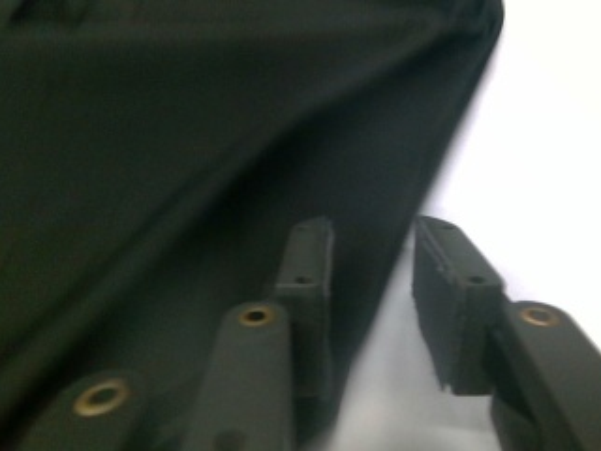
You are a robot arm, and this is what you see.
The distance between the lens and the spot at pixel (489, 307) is 6.8 centimeters.
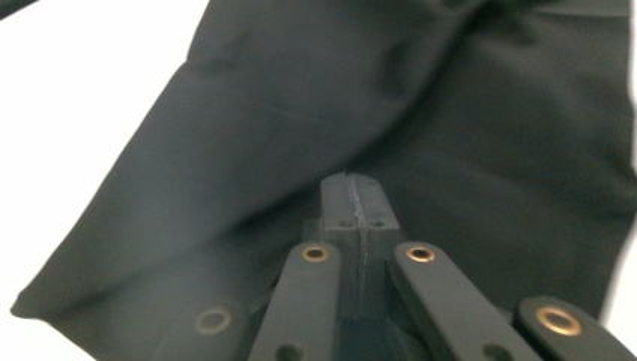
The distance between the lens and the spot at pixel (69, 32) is 16.1 centimeters.
